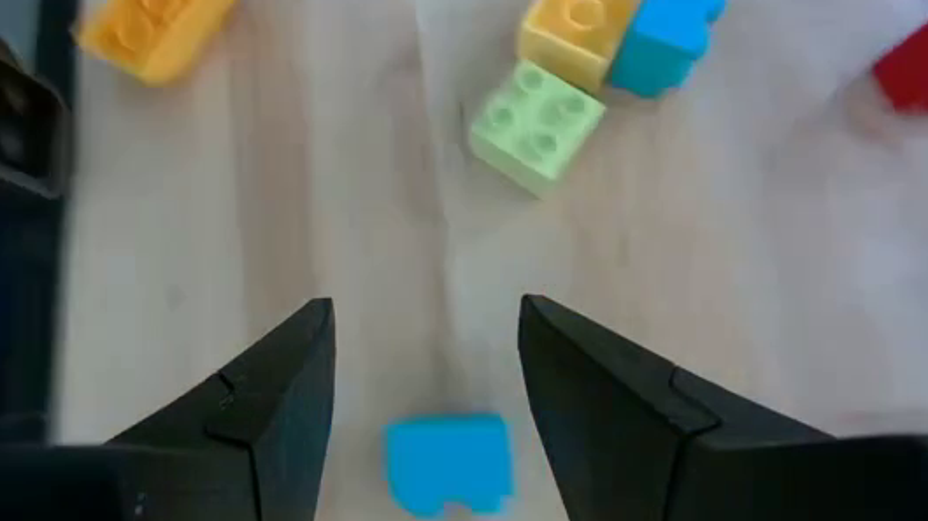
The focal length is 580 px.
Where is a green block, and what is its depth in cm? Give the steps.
Position in the image: (534, 127)
Edges: (503, 172), (563, 81)
Apparent span = √((563 − 503)² + (172 − 81)²) = 109 px
Actual span ≈ 3.5 cm
Distance from the camera = focal length × actual span / apparent span = 580 × 3.5 / 109 = 18.6 cm
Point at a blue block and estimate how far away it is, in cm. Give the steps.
Position in the image: (681, 4)
Edges: (637, 13), (707, 46)
Apparent span = √((707 − 637)² + (46 − 13)²) = 77 px
Actual span ≈ 2.3 cm
Distance from the camera = focal length × actual span / apparent span = 580 × 2.3 / 77 = 17.3 cm
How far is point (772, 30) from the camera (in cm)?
20.3
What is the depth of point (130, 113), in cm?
22.5
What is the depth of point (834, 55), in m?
0.197
